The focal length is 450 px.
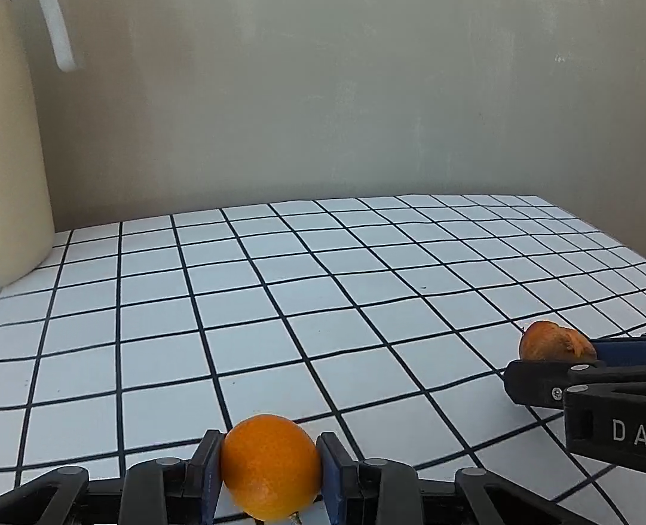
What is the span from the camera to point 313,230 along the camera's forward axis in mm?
375

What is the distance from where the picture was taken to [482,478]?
0.286 ft

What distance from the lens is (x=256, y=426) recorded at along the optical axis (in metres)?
0.129

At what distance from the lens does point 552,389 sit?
155 millimetres

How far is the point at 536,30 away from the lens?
0.482m

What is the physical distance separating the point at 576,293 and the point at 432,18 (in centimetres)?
32.3

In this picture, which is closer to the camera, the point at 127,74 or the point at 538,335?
the point at 538,335

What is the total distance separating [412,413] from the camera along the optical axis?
0.192 metres

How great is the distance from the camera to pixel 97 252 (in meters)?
0.321

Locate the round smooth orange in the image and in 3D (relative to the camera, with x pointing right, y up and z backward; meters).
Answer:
(271,466), at (-0.014, -0.058, -0.118)

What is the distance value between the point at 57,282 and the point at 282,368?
182 mm

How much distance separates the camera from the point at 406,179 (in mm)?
507

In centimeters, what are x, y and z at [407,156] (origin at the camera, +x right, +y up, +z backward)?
(9.7, 12.2, -49.5)

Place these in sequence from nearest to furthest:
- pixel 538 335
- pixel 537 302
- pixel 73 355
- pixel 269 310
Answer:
pixel 538 335
pixel 73 355
pixel 269 310
pixel 537 302

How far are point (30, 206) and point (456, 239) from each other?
0.350 meters

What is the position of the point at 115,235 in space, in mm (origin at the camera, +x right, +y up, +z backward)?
(-174, 28, -351)

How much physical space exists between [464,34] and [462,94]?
7.4cm

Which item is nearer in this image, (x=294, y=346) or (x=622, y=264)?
(x=294, y=346)
